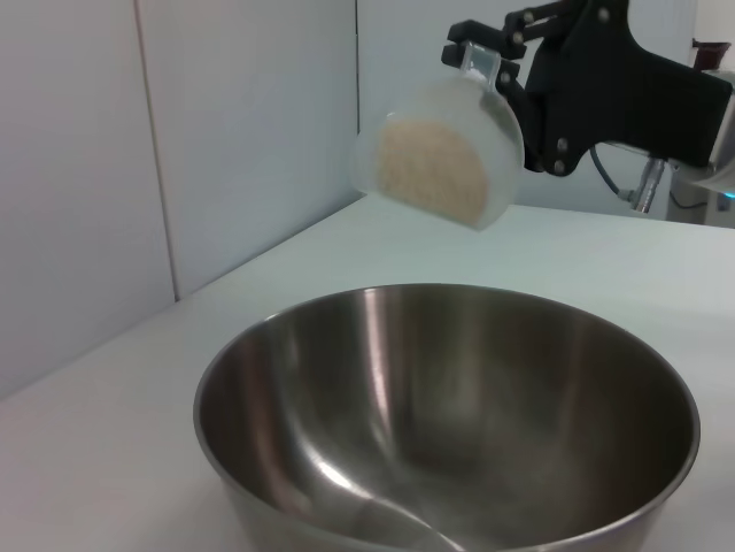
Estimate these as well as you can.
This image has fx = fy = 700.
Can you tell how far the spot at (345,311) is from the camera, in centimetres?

about 40.8 cm

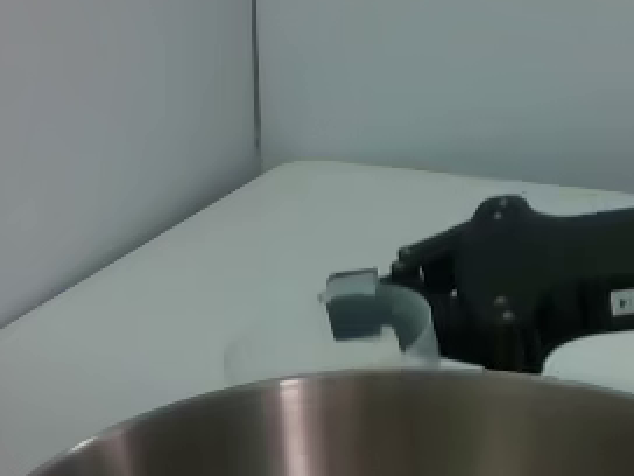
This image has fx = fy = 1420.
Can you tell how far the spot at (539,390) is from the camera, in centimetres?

about 40.2 cm

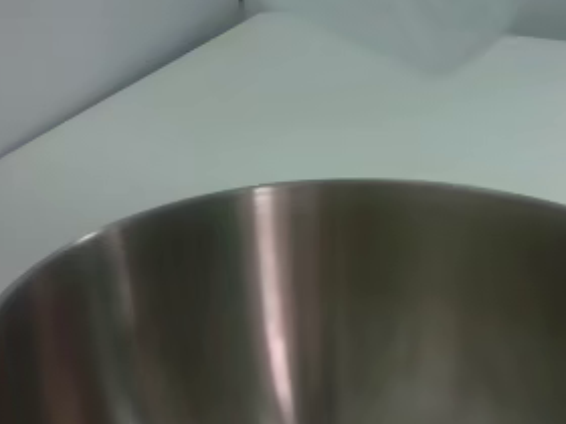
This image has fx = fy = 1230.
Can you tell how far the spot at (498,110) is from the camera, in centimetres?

about 73.0 cm

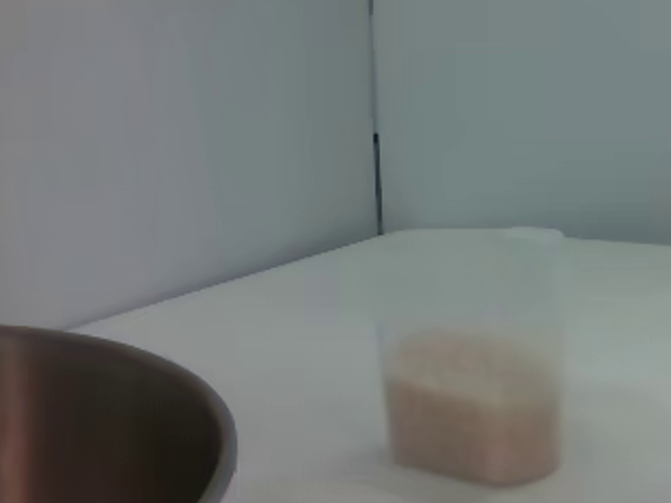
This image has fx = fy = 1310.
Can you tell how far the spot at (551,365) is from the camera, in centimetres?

about 44.0 cm

